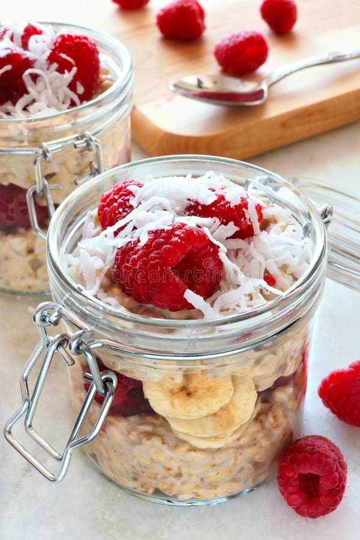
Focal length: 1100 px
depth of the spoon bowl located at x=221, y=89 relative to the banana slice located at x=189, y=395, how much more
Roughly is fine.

185 millimetres

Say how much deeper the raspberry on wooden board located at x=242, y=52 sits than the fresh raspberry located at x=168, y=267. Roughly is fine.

204 millimetres

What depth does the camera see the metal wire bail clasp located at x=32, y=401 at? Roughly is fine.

316 millimetres

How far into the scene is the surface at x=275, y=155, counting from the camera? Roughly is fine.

491 millimetres

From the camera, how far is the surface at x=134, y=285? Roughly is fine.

311 millimetres

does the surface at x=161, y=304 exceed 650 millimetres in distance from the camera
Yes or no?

No

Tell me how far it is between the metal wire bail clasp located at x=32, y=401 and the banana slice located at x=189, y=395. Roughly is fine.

46 millimetres

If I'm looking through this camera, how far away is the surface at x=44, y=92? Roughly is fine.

391 millimetres

